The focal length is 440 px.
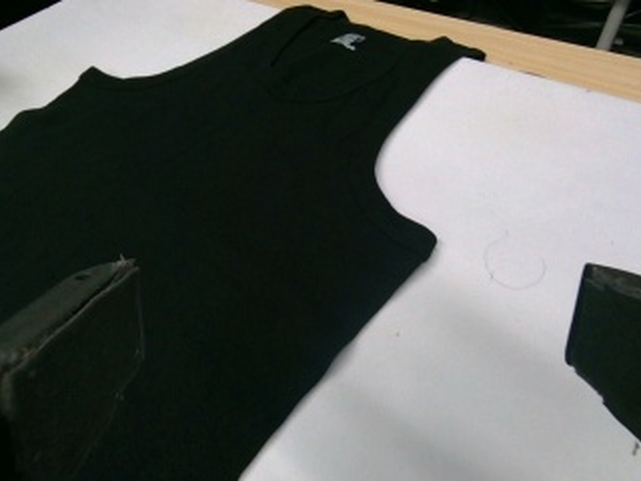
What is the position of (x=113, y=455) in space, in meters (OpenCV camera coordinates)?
(-0.092, 0.095, 0.188)

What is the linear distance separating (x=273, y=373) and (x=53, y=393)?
0.152 meters

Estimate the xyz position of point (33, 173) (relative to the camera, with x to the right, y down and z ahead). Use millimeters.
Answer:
(-220, -51, 325)

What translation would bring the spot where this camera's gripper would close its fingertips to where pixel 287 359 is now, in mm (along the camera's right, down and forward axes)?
(-22, 49, 97)

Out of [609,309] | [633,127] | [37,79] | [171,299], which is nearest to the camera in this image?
[609,309]

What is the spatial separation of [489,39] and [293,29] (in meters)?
0.187

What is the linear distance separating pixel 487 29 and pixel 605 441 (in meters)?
0.387

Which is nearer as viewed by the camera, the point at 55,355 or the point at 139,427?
the point at 55,355

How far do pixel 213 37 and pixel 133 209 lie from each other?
0.235m

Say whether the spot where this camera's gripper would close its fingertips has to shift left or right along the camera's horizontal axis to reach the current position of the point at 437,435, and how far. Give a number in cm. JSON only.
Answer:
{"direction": "right", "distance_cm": 4.3}

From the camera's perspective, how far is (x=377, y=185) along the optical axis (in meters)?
0.276

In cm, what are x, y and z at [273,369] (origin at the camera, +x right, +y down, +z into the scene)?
(-2.3, 6.2, 20.6)

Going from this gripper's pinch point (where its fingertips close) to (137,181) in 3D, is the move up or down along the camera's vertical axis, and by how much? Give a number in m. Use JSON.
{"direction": "up", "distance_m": 0.050}

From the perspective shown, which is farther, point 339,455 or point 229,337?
point 229,337

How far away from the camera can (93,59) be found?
0.436m

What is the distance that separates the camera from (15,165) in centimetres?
33.4

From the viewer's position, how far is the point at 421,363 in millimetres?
203

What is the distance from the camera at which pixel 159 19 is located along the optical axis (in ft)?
1.559

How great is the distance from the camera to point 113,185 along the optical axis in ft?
1.000

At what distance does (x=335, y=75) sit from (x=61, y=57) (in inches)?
12.04

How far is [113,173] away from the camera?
31.3cm

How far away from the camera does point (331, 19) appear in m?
0.431

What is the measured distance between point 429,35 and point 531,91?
152mm

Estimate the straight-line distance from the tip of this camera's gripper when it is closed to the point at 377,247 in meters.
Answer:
0.136

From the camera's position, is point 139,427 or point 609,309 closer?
point 609,309

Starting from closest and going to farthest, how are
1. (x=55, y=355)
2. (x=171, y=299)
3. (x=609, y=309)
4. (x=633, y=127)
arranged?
1. (x=55, y=355)
2. (x=609, y=309)
3. (x=171, y=299)
4. (x=633, y=127)

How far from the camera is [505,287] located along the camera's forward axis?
224 millimetres
